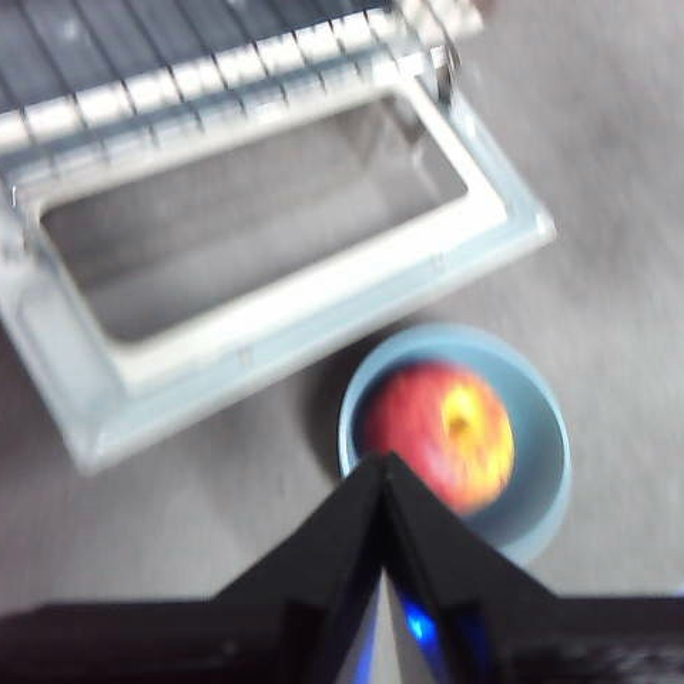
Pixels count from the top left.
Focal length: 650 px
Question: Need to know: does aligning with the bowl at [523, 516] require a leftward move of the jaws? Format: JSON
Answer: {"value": false}

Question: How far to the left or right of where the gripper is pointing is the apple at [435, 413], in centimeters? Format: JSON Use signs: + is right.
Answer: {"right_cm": 2.5}

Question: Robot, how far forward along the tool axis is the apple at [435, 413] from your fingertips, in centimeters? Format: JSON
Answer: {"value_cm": 17.1}

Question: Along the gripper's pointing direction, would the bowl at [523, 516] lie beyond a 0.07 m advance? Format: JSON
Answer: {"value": true}

